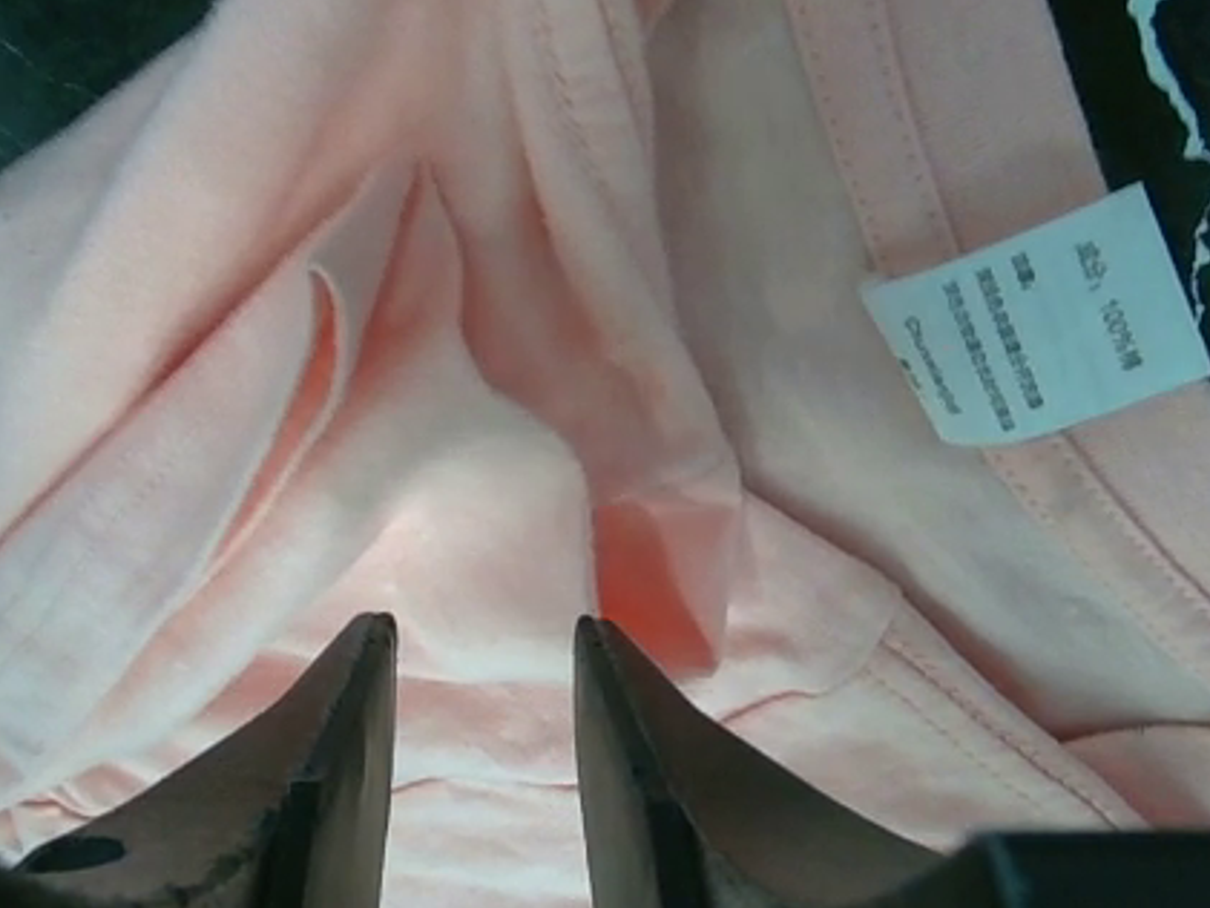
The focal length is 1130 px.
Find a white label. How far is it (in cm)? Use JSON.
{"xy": [1030, 357], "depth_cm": 13.7}
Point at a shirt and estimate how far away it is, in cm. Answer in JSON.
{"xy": [426, 426], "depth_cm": 16.2}
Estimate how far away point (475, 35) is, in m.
0.137
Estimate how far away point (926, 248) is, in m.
0.142
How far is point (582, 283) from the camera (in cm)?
15.0
